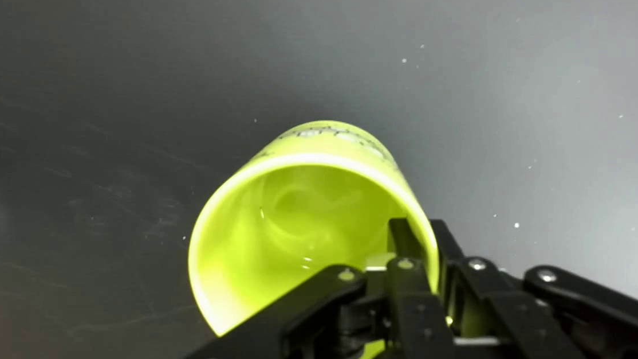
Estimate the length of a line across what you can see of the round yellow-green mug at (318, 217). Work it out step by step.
Actual size ~ 7.9 cm
Edge pixels: (189, 244), (415, 197)
Apparent size = sqrt((415 - 189)**2 + (244 - 197)**2) = 231 px
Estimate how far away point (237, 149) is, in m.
0.26
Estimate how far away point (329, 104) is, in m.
0.25
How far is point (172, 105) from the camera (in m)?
0.26
